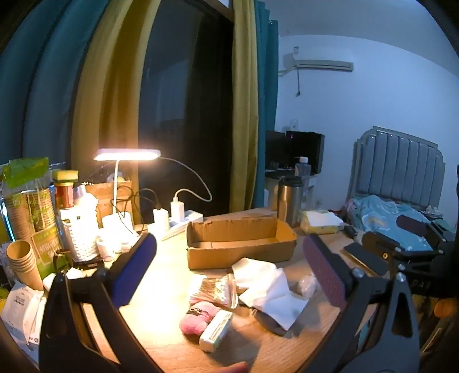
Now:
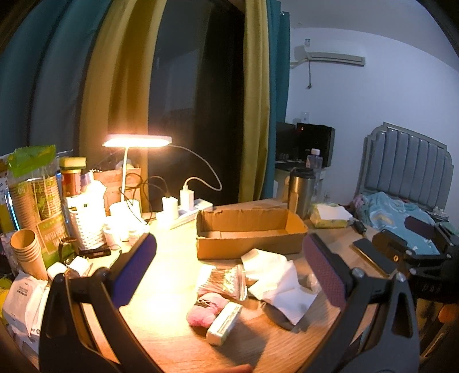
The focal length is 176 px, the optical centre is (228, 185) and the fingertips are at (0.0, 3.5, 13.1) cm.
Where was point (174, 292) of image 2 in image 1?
[167, 301]
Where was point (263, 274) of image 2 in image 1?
[254, 282]
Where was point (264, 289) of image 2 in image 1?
[254, 296]
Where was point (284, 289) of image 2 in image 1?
[275, 296]
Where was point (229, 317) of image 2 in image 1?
[220, 324]
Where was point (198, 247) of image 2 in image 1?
[189, 258]
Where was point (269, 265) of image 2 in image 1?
[259, 273]
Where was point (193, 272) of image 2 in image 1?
[184, 281]
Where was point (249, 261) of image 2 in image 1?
[239, 270]
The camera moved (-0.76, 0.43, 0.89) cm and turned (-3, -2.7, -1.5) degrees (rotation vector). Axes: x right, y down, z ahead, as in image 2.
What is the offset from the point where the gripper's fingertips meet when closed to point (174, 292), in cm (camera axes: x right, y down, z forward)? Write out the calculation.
Same point in image 1: (167, 301)
Lens distortion: too large to triangulate
Depth: about 27.1 cm
Right of the camera: about -9.9 cm
Down from the camera: about 19.7 cm
From the fingertips = (right, down, depth) - fingertips = (-9.9, 19.7, 27.1) - (0.0, 3.5, 13.1) = (-9.9, 16.2, 14.0) cm
Between the fingers? no
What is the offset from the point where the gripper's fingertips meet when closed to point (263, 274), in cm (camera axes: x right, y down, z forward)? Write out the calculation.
Same point in image 1: (254, 282)
Lens distortion: too large to triangulate
Depth: about 29.8 cm
Right of the camera: about 6.7 cm
Down from the camera: about 16.7 cm
From the fingertips = (right, down, depth) - fingertips = (6.7, 16.7, 29.8) - (0.0, 3.5, 13.1) = (6.7, 13.2, 16.7) cm
Between the fingers? no
